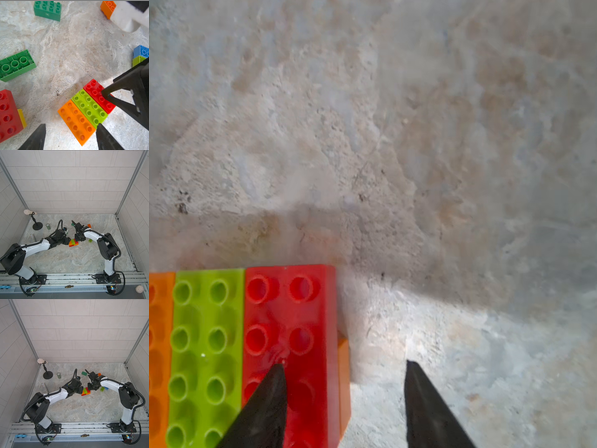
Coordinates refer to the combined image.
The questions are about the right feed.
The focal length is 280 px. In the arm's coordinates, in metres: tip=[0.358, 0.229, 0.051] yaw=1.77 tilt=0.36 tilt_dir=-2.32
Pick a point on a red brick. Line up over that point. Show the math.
Red brick: at (290, 323)
Going straight down, the gripper lands at: (361, 316)
Error right in the image ~ -0.020 m
Error up in the image ~ 0.012 m (measured in the arm's xy plane; from this camera angle, the point appears below the landing spot)
Image right, in the arm's axes = (cos(yaw), sin(yaw)) = (cos(1.77), sin(1.77)) = (-0.198, 0.980)
Image up, in the arm's axes = (-sin(yaw), cos(yaw)) = (-0.980, -0.198)
Move = error right * image right + error up * image up = -0.020 * (-0.198, 0.980) + 0.012 * (-0.980, -0.198) = (-0.008, -0.022) m
New position = tip + move = (0.358, 0.229) + (-0.008, -0.022) = (0.350, 0.207) m
Length of the move = sqrt((-0.008)**2 + (-0.022)**2) = 0.023 m
Already lined up (within 0.02 m)? 0.023 >= 0.02, so no
